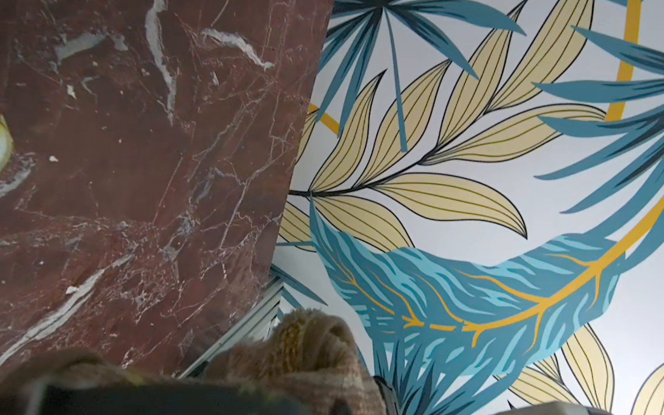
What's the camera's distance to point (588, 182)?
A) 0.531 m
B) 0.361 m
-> A)
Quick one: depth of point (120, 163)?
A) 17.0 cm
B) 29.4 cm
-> B)
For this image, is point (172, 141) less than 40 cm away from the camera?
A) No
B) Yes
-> B)
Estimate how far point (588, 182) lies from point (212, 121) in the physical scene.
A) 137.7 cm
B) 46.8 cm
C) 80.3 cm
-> B)
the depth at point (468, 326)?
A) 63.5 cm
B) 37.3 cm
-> A)
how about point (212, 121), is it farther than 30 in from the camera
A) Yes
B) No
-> B)
